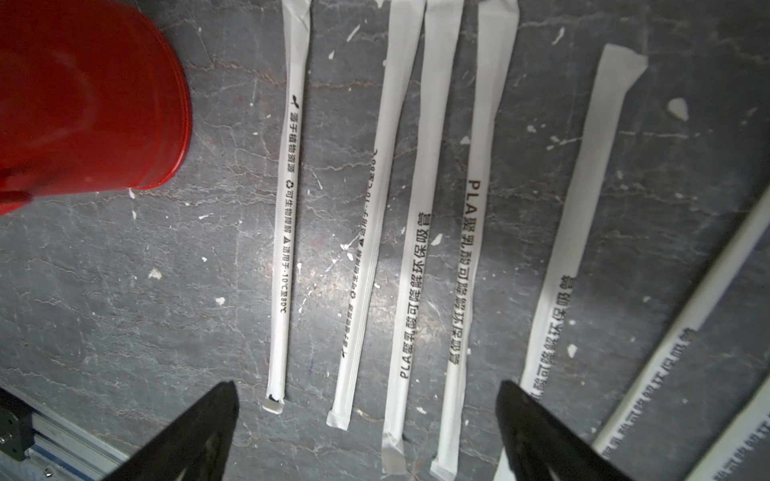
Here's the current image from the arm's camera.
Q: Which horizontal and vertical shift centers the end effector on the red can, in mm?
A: 114 left and 79 up
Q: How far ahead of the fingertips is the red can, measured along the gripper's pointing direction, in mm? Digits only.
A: 56
